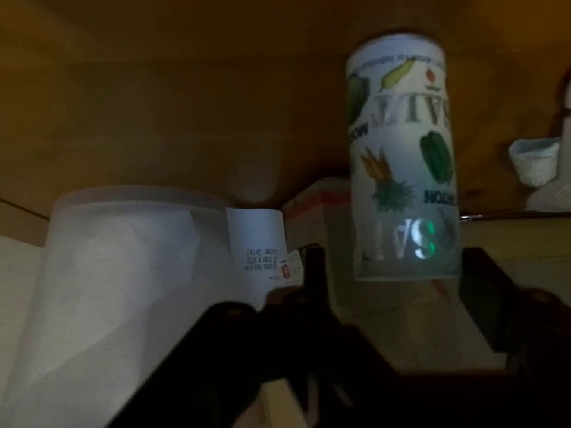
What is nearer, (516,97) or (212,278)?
(516,97)

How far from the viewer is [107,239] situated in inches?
12.90

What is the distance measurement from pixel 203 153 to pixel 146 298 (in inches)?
4.54

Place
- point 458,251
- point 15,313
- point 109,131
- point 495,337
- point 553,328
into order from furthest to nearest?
1. point 15,313
2. point 109,131
3. point 458,251
4. point 495,337
5. point 553,328

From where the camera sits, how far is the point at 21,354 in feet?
1.058

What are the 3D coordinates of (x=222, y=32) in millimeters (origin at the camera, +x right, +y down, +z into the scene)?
(-23, -68, 167)

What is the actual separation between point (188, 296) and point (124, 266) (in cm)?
4.9

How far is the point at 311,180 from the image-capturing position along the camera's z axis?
32.6 centimetres

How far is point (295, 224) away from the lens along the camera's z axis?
33.8cm

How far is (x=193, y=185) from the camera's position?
0.337m

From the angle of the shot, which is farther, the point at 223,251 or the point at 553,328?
the point at 223,251

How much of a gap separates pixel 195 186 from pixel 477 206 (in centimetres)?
25.7

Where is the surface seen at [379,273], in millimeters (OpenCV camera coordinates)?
(34, 22, 157)

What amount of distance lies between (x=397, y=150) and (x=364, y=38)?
0.048m

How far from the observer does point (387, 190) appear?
15.7 centimetres

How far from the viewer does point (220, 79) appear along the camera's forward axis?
0.198 meters

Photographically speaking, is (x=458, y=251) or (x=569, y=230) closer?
(x=458, y=251)

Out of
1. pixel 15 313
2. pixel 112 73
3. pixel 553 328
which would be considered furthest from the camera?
pixel 15 313

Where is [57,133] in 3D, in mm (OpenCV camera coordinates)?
(-125, -44, 249)

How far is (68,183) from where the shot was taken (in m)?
0.330

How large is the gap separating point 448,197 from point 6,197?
0.341 m

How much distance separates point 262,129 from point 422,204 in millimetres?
120

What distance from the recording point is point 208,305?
1.096 ft
